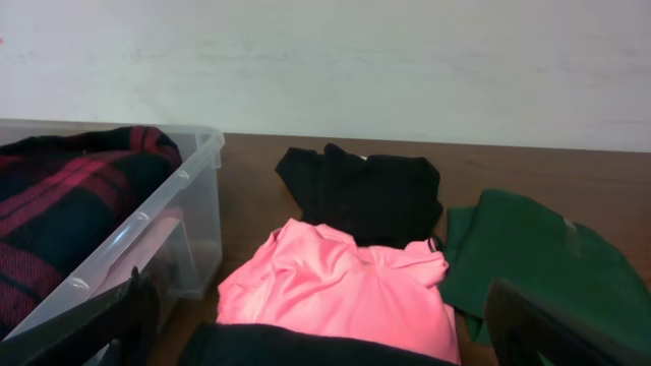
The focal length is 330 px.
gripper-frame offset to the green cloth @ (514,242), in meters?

0.169 right, 0.099 down, 0.172 forward

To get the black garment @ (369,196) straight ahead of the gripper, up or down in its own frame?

down

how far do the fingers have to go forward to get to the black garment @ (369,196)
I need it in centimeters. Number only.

27.3

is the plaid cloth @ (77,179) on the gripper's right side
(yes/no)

no

